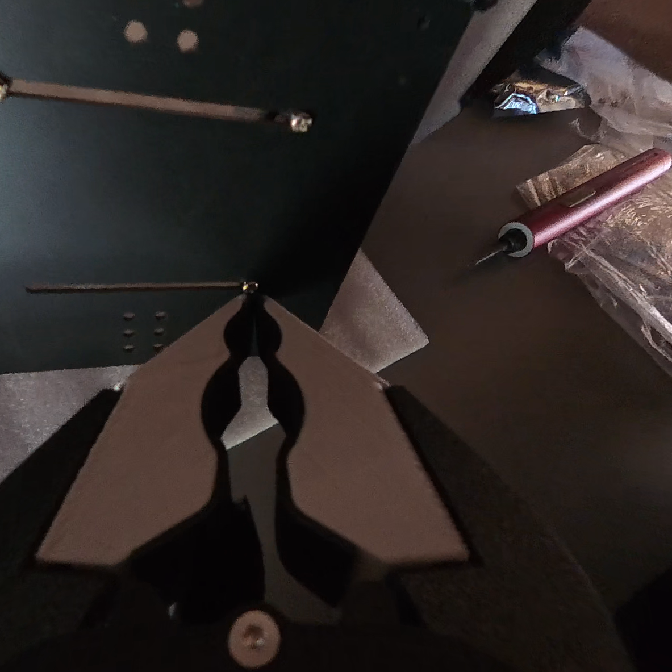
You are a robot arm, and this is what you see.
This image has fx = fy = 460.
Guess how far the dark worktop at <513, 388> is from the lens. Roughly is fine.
0.22 meters
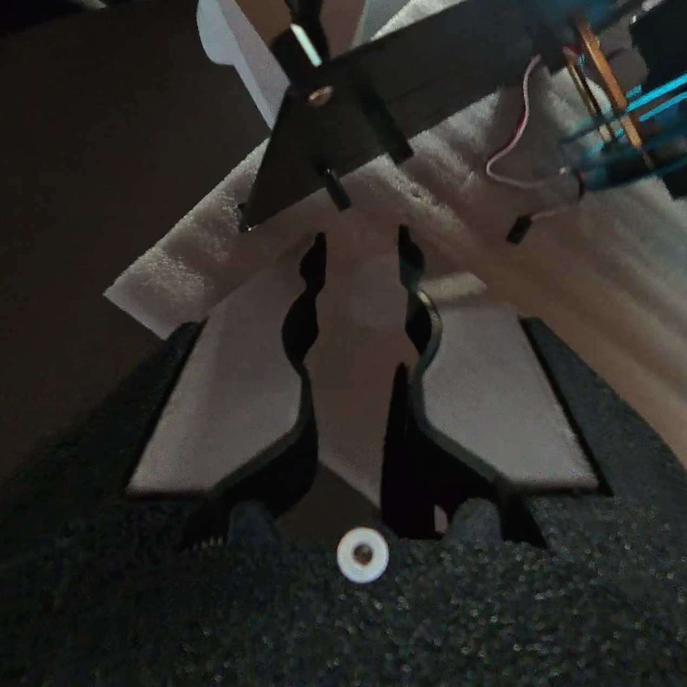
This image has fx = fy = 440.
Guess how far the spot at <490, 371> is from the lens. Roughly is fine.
0.08 meters
